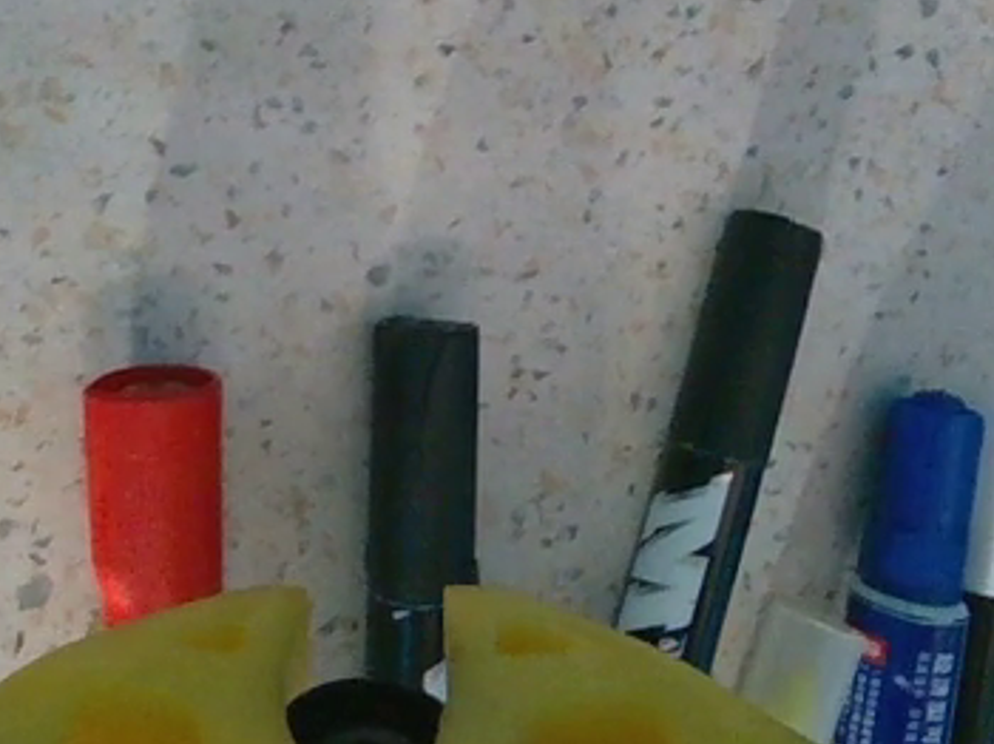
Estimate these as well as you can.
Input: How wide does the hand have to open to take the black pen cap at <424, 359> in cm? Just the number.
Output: 1.5
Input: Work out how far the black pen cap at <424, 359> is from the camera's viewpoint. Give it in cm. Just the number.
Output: 14.9
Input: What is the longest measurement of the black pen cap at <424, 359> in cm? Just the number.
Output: 3.9
